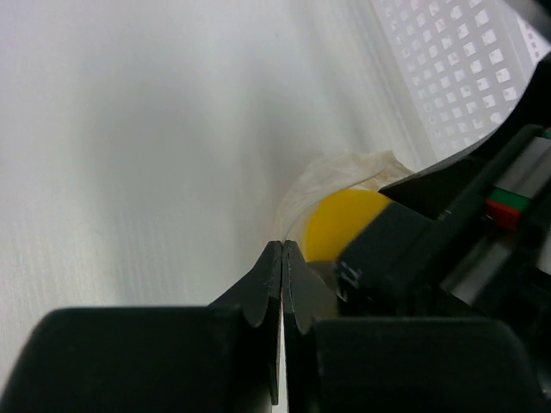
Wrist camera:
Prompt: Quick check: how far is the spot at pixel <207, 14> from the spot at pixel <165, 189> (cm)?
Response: 11 cm.

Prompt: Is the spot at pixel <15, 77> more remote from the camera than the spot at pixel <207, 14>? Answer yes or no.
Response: No.

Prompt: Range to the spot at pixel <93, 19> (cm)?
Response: 18 cm.

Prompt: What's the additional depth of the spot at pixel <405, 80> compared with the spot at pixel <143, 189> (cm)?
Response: 7 cm.

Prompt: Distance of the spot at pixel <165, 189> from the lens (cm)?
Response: 19 cm.

